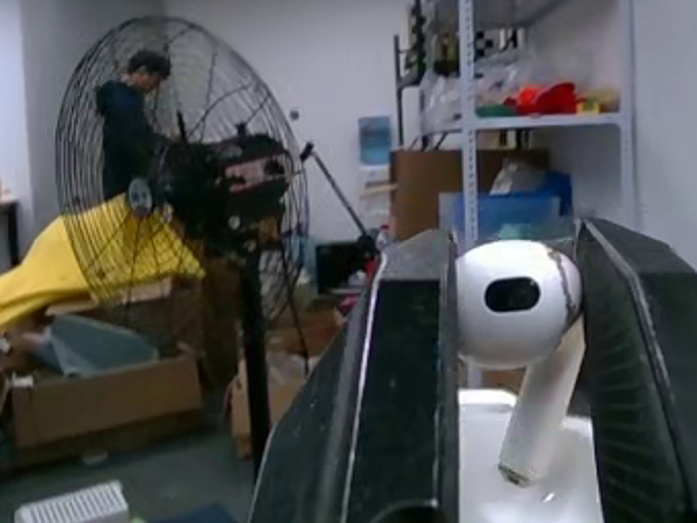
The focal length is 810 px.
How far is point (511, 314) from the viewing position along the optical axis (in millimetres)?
95

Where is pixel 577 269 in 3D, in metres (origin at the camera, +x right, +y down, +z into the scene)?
(0.029, 0.001, 0.099)

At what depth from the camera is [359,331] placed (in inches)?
2.91

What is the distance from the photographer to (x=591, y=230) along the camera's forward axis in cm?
9.0

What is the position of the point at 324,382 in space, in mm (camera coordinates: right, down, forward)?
(-2, 10, 71)

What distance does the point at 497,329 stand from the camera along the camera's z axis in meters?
0.096

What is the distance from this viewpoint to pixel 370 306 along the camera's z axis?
76 mm

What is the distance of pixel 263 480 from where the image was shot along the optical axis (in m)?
0.066

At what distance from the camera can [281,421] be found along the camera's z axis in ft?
0.230

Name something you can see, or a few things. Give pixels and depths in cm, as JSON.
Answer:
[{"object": "tiny white stemmed earbud", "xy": [519, 306], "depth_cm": 9.7}]

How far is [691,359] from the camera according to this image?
0.065 m
